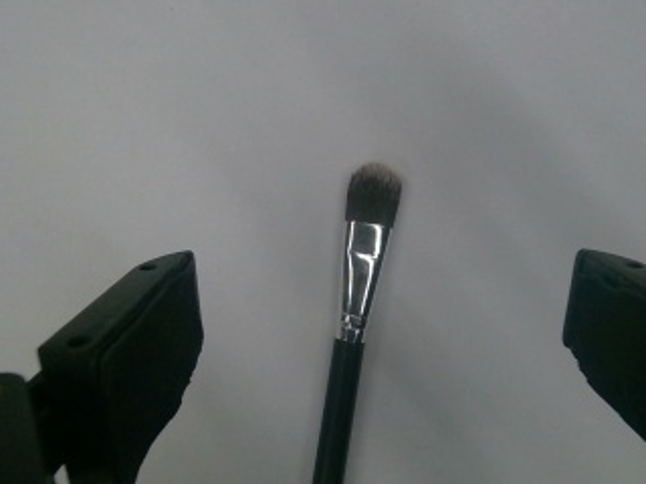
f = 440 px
[INFO] dist the point at (110, 89) to the point at (208, 29) (inches): 1.9
[INFO] the point at (245, 180) to the point at (544, 61) straight line (inches): 5.4
[INFO] depth reading for the brush @ (360, 293) (inches): 7.0
